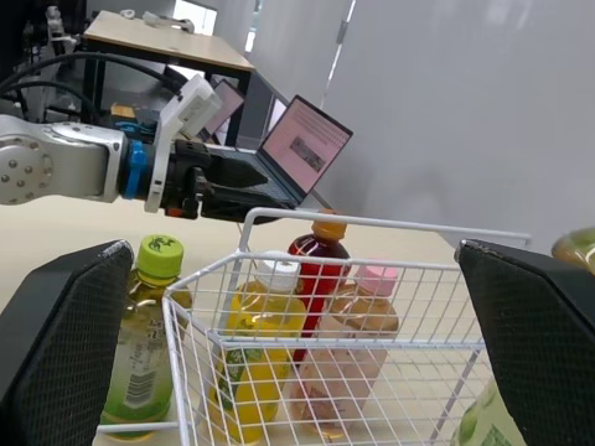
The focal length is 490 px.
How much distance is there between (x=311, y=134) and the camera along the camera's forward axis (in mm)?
1141

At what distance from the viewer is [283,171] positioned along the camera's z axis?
1.164 meters

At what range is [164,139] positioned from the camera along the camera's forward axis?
35.6cm

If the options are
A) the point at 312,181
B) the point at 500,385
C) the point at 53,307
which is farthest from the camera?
the point at 312,181

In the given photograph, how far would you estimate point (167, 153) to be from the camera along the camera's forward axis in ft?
1.184

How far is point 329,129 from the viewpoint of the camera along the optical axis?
3.627ft

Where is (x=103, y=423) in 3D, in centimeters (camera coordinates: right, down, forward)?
(-14.2, 14.7, 34.7)

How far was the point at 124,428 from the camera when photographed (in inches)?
10.63

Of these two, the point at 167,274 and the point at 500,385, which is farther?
the point at 167,274

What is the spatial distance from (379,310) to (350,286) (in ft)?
0.103

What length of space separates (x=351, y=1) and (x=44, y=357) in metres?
1.409

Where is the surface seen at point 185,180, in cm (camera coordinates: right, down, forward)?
(-8.9, -3.4, 37.5)

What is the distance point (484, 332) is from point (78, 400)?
75 mm

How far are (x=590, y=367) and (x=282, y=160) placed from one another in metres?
1.133

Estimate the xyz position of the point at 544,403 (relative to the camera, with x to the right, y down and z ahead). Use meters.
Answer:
(0.038, 0.028, 0.078)

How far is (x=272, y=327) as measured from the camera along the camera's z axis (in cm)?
33.5

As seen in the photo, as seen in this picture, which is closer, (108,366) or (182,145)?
(108,366)

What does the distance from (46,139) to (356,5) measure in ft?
3.781

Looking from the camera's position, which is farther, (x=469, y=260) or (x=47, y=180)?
(x=47, y=180)

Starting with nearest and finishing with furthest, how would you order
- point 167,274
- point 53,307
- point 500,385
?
1. point 53,307
2. point 500,385
3. point 167,274

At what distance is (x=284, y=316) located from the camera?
32.9 cm

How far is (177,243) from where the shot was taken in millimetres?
320
